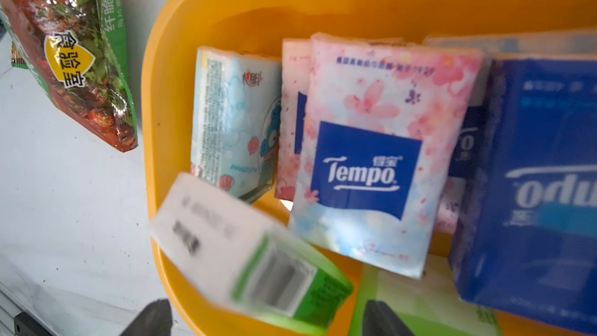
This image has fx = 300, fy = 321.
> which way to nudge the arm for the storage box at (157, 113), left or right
left
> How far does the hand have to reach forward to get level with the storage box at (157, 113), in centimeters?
6.2
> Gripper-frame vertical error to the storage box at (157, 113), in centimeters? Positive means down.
-4.1
